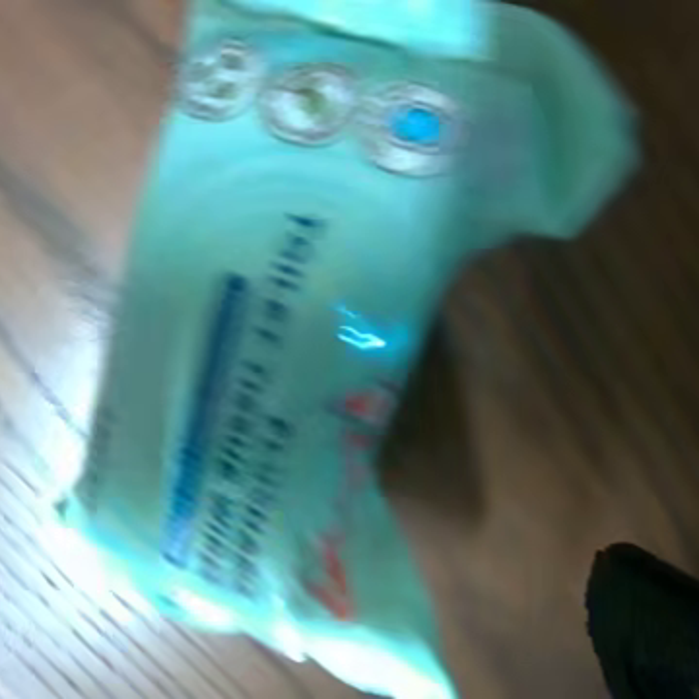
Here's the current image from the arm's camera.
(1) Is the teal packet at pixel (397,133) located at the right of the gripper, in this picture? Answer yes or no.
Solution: Yes.
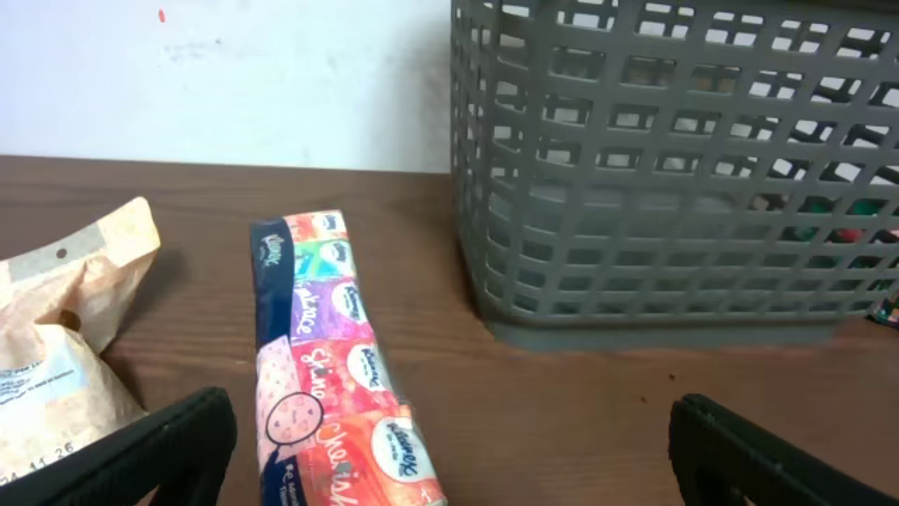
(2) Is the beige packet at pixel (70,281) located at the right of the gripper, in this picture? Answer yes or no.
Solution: No.
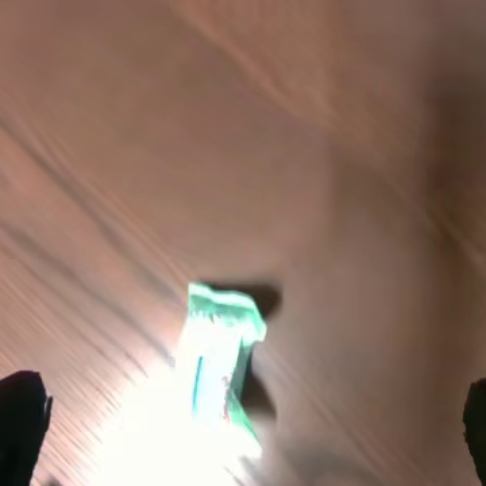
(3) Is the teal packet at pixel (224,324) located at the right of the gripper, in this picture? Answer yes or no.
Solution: No.
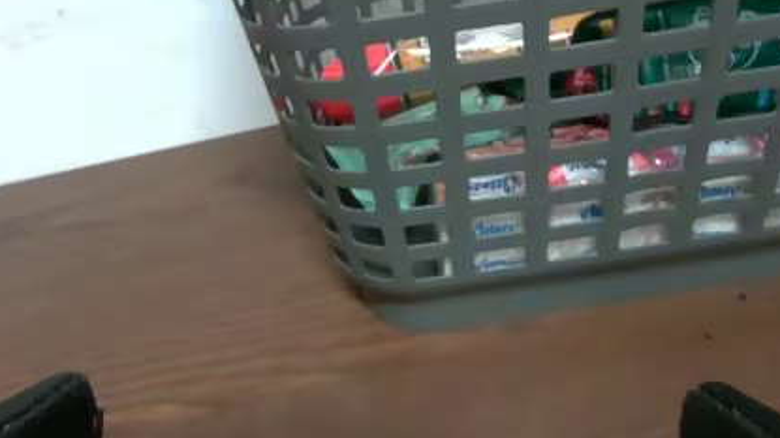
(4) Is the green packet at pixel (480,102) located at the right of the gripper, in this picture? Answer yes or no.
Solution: Yes.
